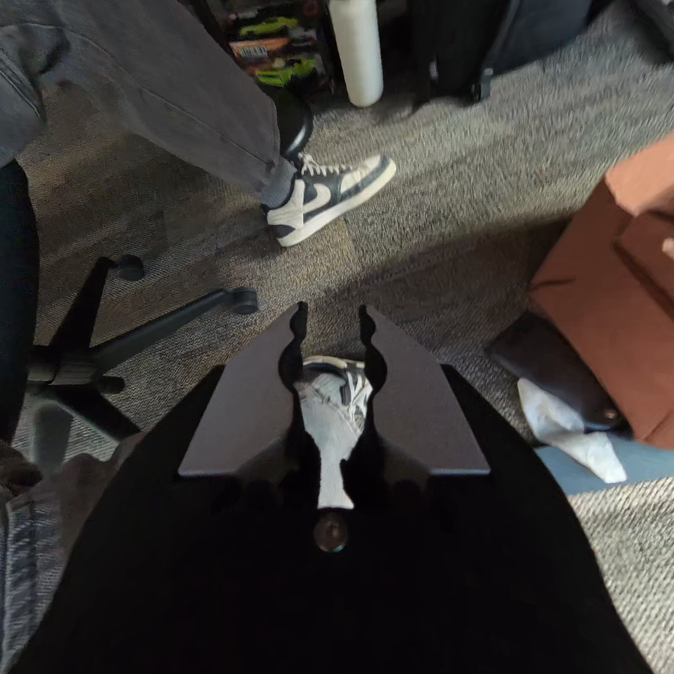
Report the depth value at the grey carpet at (456,204). 61.0cm
What is the depth value of the brown box at (602,310)? 36.9cm
what depth is the colourful Lego box at (274,48) at 67.6cm
Estimate the camera's range to the surface at (229,356). 67.6cm
